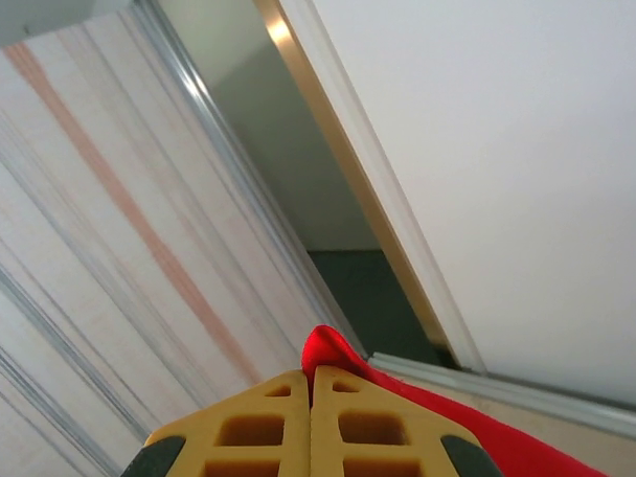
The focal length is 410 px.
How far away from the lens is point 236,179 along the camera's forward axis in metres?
0.890

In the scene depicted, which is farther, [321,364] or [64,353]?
[64,353]

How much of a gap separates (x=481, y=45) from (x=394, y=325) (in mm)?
2037

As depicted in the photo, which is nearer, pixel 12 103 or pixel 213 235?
pixel 12 103

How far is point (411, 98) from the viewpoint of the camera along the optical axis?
630mm

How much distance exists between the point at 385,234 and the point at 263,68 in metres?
2.479

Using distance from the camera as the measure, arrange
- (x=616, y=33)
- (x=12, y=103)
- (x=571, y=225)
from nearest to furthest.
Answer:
(x=616, y=33) → (x=571, y=225) → (x=12, y=103)

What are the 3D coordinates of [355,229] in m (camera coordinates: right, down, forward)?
(0.302, -0.072, 3.374)

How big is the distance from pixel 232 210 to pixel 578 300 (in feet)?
2.154

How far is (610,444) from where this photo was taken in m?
0.608

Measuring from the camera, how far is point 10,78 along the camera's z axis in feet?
2.124

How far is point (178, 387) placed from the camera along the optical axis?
0.800 metres

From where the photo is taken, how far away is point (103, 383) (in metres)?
0.718

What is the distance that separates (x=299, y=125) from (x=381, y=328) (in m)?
1.585

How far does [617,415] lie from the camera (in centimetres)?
64.1

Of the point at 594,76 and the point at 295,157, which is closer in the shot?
the point at 594,76

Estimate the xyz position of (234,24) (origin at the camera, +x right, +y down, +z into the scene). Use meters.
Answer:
(-0.584, -1.501, 2.869)

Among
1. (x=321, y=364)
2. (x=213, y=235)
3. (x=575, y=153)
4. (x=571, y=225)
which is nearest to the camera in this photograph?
(x=321, y=364)

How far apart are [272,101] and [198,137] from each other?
2.385 m

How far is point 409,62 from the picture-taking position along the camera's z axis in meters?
0.595

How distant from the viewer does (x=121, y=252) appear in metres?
0.747

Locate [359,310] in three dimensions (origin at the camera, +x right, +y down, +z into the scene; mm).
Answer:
(272, 473, 2728)

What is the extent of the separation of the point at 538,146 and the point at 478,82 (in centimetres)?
11.6
